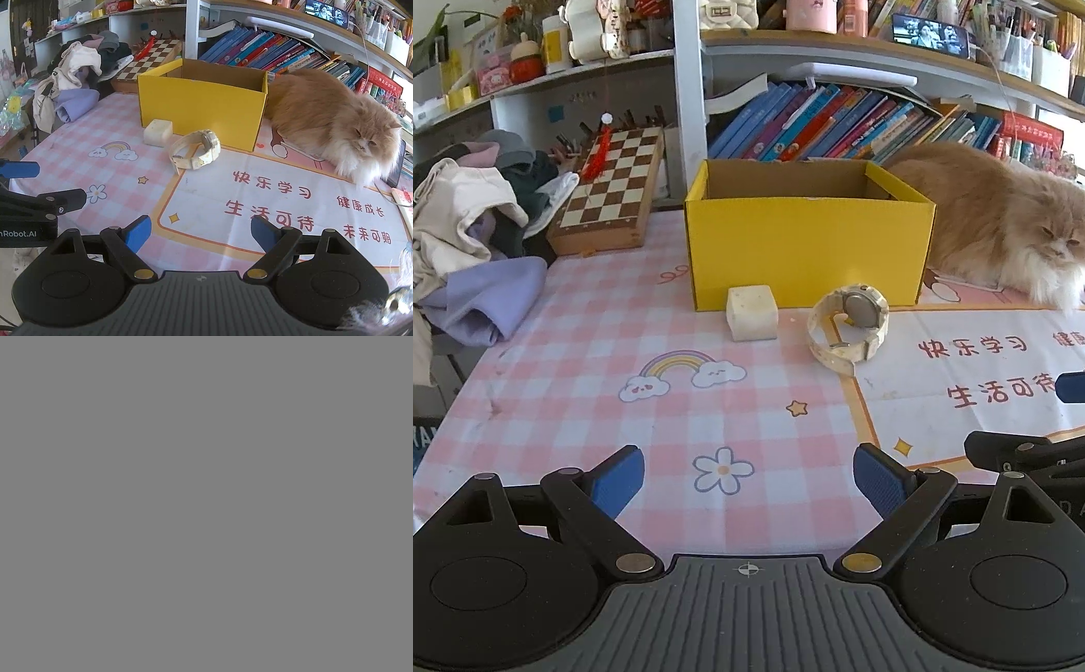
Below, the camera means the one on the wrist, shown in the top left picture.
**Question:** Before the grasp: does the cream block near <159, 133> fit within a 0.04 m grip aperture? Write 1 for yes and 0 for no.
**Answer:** 0

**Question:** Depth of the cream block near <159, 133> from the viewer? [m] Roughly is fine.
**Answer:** 0.34 m.

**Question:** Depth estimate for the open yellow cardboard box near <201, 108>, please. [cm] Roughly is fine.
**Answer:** 33 cm.

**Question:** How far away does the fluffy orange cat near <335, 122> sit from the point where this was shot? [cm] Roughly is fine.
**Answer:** 33 cm.

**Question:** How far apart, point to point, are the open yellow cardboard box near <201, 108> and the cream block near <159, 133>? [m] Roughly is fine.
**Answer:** 0.09 m.

